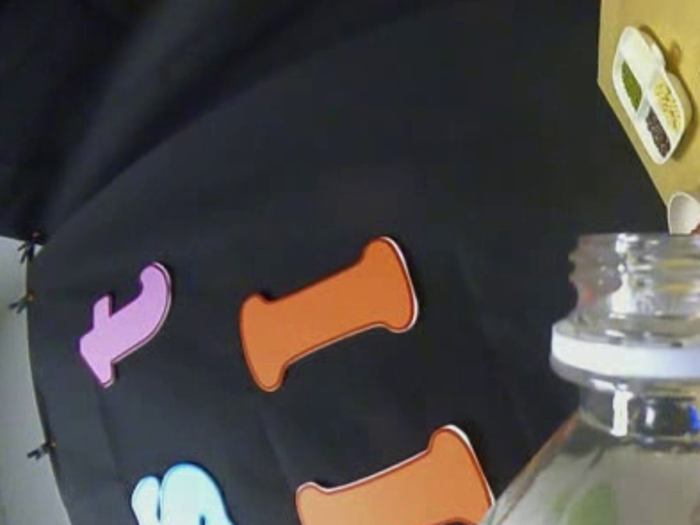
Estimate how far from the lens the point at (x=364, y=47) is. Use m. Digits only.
1.066

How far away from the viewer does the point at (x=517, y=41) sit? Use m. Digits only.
0.927

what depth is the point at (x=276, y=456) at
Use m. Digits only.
0.863

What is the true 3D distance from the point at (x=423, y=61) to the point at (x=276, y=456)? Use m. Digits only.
0.761

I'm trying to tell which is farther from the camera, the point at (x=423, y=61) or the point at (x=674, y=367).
point at (x=423, y=61)

